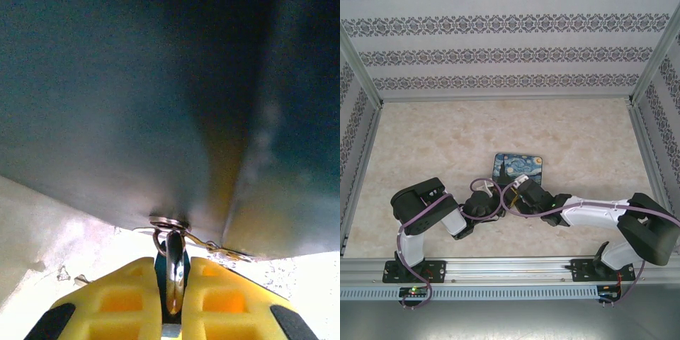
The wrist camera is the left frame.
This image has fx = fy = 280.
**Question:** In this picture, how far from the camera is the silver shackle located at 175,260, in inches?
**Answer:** about 2.9 in

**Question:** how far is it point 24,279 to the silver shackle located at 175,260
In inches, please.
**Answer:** about 2.2 in

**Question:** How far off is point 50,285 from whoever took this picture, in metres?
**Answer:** about 0.110 m

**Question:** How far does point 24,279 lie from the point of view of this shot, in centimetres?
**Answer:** about 9.4 cm

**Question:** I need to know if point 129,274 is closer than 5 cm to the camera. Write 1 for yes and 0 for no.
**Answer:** 0

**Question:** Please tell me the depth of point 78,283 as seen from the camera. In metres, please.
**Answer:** about 0.133 m

